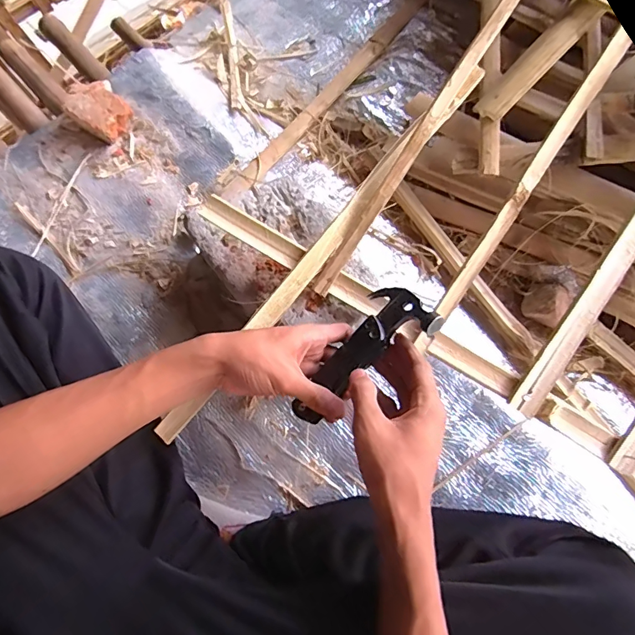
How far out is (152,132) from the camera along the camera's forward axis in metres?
0.650

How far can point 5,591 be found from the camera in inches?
13.46

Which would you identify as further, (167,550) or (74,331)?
(74,331)

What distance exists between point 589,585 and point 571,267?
0.356m

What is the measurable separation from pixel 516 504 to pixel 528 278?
0.279 m

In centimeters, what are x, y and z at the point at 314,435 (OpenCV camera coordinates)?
(-0.4, 14.0, 52.3)

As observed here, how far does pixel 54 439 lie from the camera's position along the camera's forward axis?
33.3cm

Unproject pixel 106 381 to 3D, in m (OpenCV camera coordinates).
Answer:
(-0.176, 0.053, 0.359)

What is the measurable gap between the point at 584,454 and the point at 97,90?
2.608 ft

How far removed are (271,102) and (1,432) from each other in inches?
23.41

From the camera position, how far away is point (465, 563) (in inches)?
14.93

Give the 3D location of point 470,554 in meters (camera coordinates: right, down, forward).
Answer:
(0.130, 0.202, 0.384)

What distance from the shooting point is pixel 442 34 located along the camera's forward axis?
741 mm

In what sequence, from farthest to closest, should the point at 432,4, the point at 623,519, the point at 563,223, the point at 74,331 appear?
the point at 432,4 → the point at 563,223 → the point at 623,519 → the point at 74,331

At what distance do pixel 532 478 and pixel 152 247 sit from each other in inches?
21.77

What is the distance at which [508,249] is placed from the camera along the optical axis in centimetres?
58.4

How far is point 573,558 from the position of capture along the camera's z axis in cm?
37.0

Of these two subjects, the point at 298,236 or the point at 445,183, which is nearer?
the point at 298,236

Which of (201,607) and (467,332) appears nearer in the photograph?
(201,607)

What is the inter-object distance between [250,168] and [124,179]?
0.187 metres

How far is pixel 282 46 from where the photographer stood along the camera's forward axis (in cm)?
72.8

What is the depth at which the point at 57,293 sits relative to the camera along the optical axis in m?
0.435

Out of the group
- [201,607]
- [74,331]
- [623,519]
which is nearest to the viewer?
[201,607]
